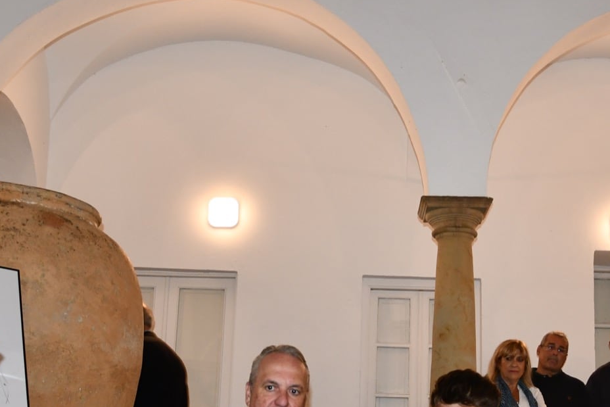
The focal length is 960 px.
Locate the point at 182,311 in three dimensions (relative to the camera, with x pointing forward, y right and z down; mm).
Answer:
(7936, -985, 888)

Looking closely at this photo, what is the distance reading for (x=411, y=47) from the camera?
5.71 metres

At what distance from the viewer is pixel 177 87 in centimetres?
825

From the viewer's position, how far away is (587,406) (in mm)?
5574

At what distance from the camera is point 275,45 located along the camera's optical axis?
820cm

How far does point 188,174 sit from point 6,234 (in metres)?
4.40

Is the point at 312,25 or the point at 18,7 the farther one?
the point at 312,25

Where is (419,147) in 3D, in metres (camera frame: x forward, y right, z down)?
(5.64, 0.68, -0.33)

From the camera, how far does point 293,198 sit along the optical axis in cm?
792

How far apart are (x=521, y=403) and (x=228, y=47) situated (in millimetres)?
4277

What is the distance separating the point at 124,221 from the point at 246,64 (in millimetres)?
1656

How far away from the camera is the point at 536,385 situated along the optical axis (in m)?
5.70

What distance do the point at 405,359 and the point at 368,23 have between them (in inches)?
121

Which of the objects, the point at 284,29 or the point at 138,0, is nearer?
the point at 138,0

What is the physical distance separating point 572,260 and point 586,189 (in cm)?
64

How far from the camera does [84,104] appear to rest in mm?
8173

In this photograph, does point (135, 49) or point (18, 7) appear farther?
point (135, 49)

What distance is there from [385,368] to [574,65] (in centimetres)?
303

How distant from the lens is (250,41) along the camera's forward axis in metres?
8.25

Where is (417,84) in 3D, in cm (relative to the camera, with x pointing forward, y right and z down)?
(567, 67, -70)

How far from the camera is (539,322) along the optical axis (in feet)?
24.5
